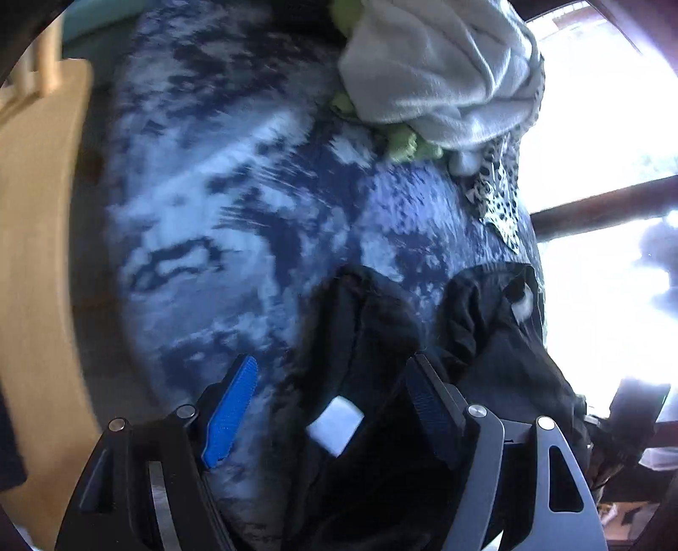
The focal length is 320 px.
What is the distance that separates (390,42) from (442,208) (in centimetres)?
16.9

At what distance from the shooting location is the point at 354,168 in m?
0.241

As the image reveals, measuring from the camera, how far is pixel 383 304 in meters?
0.199

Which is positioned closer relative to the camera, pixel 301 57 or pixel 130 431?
pixel 130 431

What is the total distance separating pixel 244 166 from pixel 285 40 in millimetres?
175

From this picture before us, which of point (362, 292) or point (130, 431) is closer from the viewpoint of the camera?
point (130, 431)

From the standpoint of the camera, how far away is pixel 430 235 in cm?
26.4

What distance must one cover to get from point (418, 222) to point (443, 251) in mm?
37

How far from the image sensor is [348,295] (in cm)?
19.9

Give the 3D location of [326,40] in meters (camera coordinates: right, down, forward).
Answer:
(-0.013, -0.282, 0.248)

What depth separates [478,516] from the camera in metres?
0.038

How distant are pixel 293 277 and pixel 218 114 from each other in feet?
0.497

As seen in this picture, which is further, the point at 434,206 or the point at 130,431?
the point at 434,206

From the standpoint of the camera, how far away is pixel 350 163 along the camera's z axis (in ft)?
0.786

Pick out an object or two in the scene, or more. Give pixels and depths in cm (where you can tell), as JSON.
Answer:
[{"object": "blue-and-white mottled cover", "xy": [237, 203], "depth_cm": 19.8}, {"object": "dark-framed bright window", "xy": [601, 203]}]

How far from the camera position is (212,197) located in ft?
0.627

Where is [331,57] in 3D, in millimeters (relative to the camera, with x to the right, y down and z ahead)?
(-7, -248, 246)

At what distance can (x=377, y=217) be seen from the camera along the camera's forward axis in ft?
0.801
